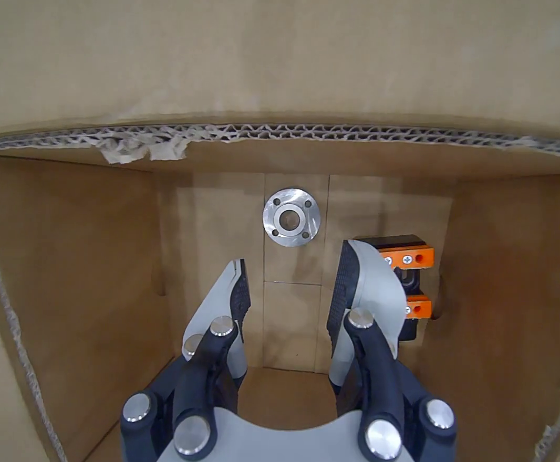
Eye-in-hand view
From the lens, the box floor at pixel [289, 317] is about 27.9 cm away.
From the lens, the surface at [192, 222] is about 27.5 cm away.
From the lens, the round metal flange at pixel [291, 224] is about 25.8 cm away.
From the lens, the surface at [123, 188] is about 22.3 cm away.
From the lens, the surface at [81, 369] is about 18.3 cm away.
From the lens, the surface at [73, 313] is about 17.8 cm away.
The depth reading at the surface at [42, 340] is 15.7 cm.
